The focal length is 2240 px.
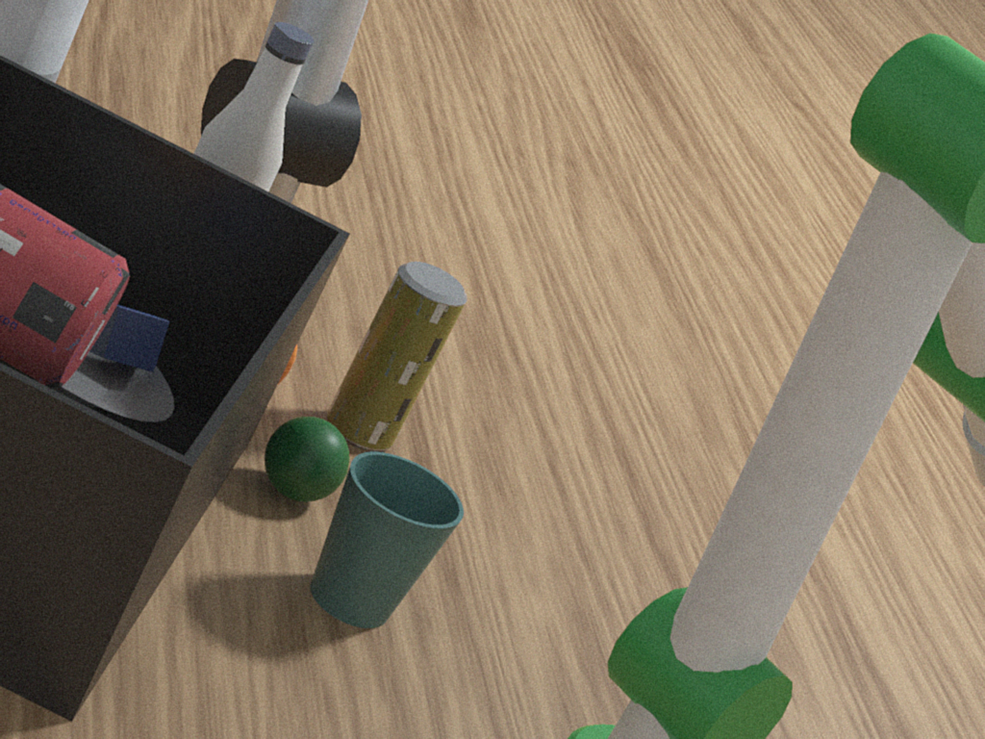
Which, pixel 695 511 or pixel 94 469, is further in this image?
pixel 695 511

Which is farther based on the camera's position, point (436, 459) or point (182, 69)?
point (182, 69)

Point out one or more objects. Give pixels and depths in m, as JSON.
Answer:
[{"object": "cube", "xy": [132, 339], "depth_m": 1.370}, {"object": "cup", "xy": [380, 539], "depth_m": 1.362}]

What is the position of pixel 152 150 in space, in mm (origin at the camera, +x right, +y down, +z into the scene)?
(-222, -143, 1468)

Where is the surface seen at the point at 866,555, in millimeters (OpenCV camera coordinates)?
(307, 153, 1844)

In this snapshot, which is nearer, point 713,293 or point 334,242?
point 334,242

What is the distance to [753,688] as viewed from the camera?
1.259 m

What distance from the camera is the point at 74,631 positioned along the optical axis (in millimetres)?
1172

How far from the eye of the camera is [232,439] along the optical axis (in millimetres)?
1333

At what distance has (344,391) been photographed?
159.6 centimetres

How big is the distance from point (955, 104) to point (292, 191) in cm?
73.5

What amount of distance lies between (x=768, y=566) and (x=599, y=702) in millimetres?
267

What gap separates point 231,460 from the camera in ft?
4.703

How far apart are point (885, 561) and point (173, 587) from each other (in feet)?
2.370

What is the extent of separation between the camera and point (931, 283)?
112.8cm

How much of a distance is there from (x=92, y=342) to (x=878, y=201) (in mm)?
447

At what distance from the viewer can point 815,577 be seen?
176.3cm

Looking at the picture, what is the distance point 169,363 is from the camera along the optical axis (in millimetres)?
1523
